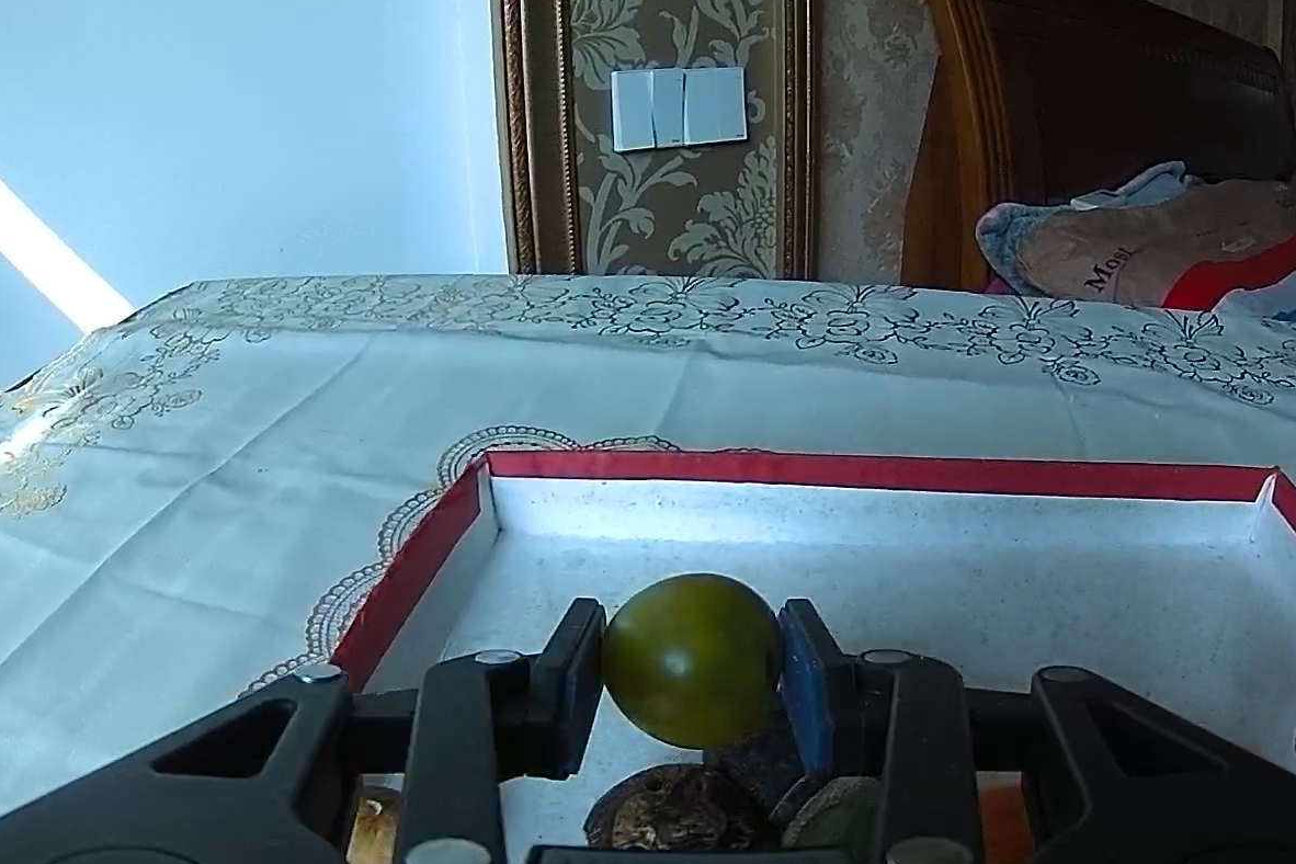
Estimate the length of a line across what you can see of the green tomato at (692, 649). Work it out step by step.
Actual size ≈ 3.2 cm
Opposite edges: (692, 575), (692, 749)
Size in pixels = 749 - 575 = 174 px
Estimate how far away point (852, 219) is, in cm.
116.0
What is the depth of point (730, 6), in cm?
87.3
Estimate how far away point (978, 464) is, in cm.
28.6
